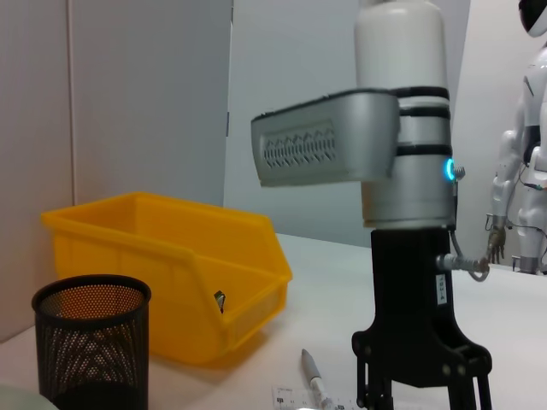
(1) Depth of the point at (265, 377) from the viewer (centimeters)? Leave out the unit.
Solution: 47.8
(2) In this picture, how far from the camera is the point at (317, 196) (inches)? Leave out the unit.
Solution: 36.8
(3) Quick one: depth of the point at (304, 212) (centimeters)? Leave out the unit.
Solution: 94.4
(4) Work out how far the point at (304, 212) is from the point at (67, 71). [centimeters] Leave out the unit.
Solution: 50.9
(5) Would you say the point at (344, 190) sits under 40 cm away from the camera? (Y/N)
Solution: N
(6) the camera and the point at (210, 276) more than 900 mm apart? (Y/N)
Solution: N
